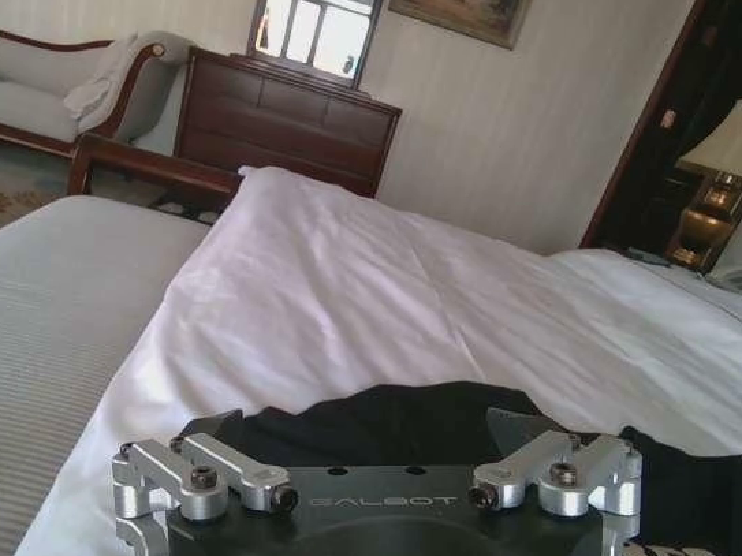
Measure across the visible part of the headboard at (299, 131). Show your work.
Physical span ≈ 113.6 cm
Edge pixels: (183, 100), (386, 154)
Span in the image = √((386 − 183)² + (154 − 100)²) = 210 px
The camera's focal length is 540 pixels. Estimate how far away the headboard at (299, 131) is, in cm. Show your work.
Depth = focal length × physical span / span in the image = 540 × 113.6 / 210 = 292.1 cm
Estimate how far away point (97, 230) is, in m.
1.244
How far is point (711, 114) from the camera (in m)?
3.234
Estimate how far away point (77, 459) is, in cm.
43.2
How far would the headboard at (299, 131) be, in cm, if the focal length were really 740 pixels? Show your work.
Depth = focal length × physical span / span in the image = 740 × 113.6 / 210 = 400.3 cm
